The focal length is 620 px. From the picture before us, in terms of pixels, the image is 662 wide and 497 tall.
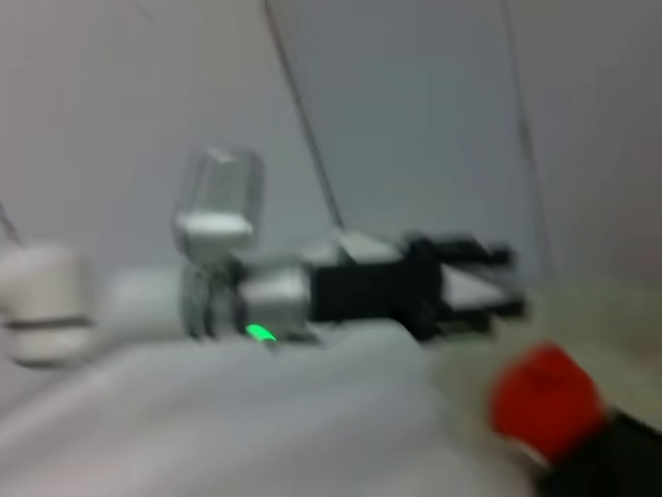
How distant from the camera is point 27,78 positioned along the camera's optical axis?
68.6 centimetres

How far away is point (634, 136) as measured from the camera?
0.476 meters

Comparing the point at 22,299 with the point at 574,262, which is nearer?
the point at 22,299

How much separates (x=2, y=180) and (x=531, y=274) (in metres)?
0.585

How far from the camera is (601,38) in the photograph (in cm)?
46.0

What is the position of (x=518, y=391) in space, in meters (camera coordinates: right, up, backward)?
(0.136, -0.107, -0.476)

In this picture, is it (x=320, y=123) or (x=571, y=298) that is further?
(x=320, y=123)

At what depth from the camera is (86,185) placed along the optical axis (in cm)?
75.2

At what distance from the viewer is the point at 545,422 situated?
1.477 ft

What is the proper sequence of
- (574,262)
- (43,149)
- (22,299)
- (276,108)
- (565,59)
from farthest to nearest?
(276,108), (43,149), (574,262), (565,59), (22,299)

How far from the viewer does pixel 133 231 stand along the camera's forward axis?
0.801 m

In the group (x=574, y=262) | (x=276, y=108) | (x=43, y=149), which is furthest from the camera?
(x=276, y=108)

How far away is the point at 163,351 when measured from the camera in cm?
82.5

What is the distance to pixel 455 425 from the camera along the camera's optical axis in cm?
49.9

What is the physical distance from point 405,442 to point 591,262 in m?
0.234

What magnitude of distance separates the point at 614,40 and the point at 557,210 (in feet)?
0.560

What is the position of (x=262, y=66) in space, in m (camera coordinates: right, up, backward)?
(-0.100, 0.241, -0.827)

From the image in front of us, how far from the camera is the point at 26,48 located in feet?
2.221

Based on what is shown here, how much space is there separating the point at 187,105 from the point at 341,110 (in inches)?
7.61

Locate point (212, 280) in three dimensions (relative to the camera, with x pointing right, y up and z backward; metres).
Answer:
(-0.084, -0.020, -0.417)

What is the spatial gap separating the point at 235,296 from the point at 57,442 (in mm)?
430

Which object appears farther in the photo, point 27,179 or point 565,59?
point 27,179

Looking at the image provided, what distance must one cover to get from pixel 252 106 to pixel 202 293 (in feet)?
1.559
